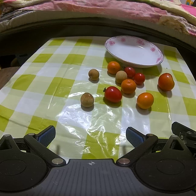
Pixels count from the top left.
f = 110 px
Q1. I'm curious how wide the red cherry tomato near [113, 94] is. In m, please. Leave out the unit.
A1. 0.034

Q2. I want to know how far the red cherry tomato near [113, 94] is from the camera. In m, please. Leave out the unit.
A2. 0.211

